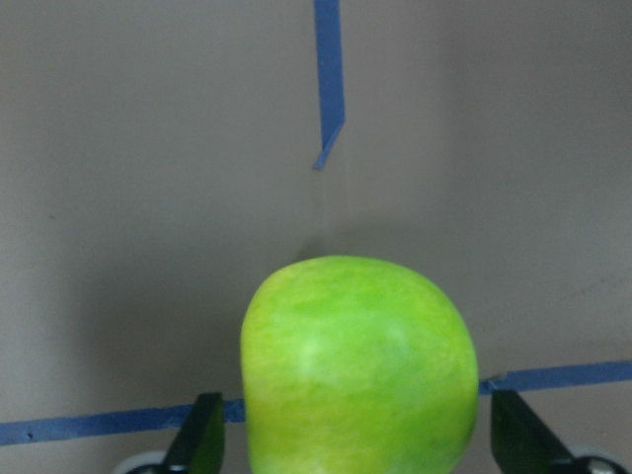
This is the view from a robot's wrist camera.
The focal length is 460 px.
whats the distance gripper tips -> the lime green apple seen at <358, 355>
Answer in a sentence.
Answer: The distance separating the lime green apple seen at <358, 355> from the fingertips is 0.023 m.
